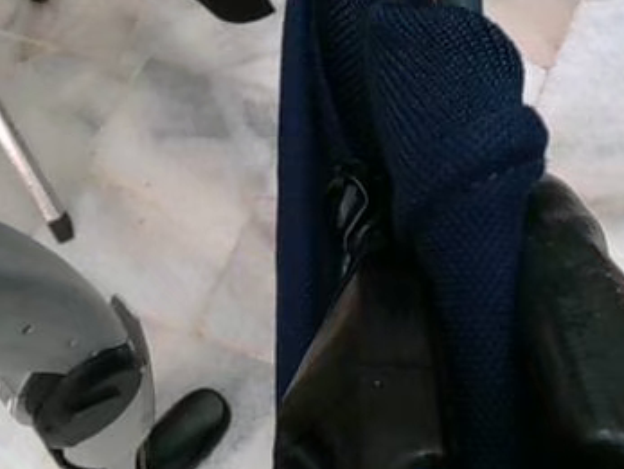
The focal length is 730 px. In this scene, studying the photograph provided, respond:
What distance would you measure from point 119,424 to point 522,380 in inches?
19.35

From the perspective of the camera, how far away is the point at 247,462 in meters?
0.79

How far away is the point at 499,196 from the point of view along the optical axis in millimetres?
65

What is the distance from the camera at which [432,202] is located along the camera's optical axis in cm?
6.7

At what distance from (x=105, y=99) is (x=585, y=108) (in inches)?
25.23

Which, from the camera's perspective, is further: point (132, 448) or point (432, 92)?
point (132, 448)

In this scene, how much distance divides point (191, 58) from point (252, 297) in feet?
1.21

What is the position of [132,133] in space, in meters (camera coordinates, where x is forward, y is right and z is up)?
(0.975, -0.237, 0.134)

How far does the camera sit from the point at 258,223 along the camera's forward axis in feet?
2.93

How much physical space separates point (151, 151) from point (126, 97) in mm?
99

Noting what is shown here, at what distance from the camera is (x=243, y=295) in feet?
2.83

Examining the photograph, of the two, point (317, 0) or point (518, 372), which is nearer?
point (518, 372)

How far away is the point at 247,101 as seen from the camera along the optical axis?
966mm

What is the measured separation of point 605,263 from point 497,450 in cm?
1.9

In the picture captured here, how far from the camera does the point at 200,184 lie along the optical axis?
0.93m

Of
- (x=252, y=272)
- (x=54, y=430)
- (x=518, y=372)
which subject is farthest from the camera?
(x=252, y=272)

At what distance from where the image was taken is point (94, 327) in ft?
1.44

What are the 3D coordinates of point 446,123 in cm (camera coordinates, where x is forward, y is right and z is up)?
(6.9, 1.3, 1.1)

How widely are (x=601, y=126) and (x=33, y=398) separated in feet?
2.33

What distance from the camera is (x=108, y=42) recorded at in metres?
1.05

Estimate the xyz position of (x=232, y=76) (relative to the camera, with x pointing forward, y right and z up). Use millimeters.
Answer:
(987, -106, 215)

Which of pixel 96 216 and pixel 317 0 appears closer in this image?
pixel 317 0

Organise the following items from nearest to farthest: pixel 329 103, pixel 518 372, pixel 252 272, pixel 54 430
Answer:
pixel 518 372
pixel 329 103
pixel 54 430
pixel 252 272
